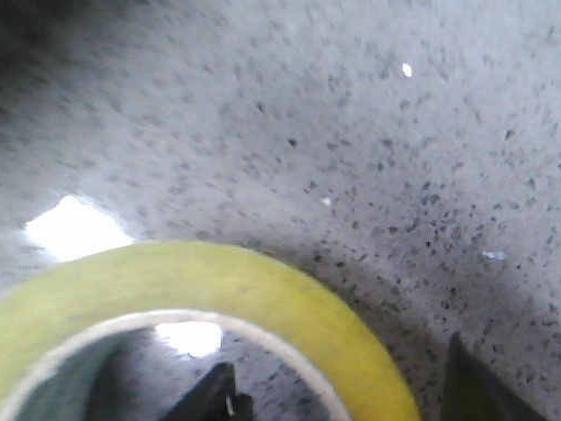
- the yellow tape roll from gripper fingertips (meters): 0.03
